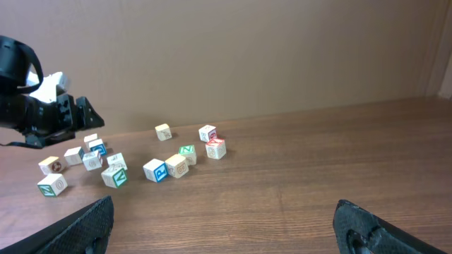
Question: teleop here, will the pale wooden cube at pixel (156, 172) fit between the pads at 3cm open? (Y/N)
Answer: N.

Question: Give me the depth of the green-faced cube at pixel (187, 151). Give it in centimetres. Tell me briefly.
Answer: I'd say 45.6cm.

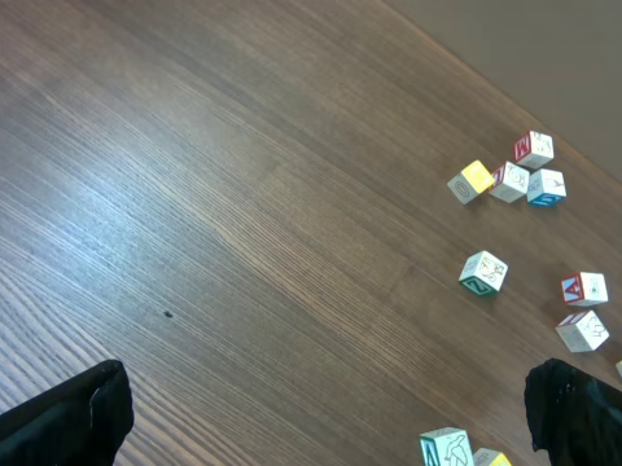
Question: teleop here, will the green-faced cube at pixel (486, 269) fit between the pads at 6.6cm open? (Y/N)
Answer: Y.

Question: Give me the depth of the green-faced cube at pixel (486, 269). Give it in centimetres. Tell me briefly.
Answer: I'd say 40.5cm.

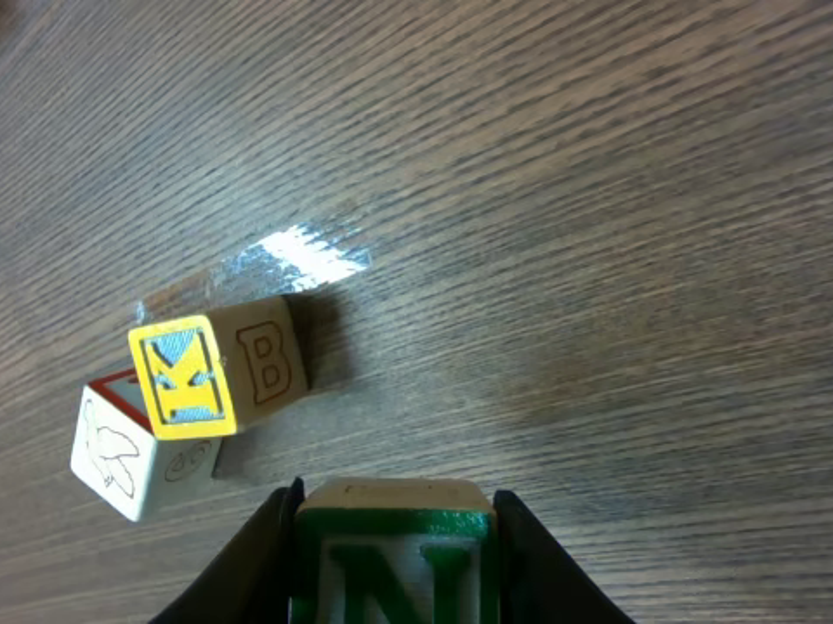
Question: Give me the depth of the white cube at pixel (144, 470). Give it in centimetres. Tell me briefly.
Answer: I'd say 14.9cm.

